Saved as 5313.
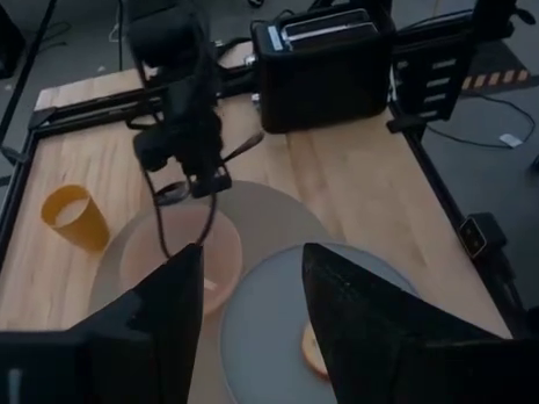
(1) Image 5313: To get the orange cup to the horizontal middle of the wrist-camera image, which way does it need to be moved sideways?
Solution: Right.
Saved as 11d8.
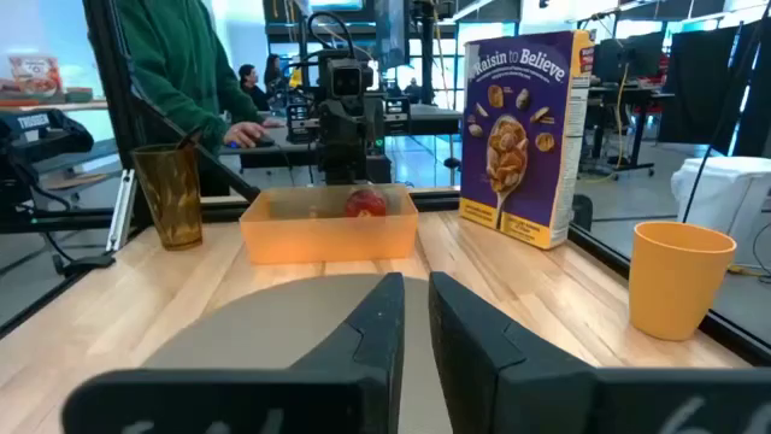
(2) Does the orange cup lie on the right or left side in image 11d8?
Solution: Right.
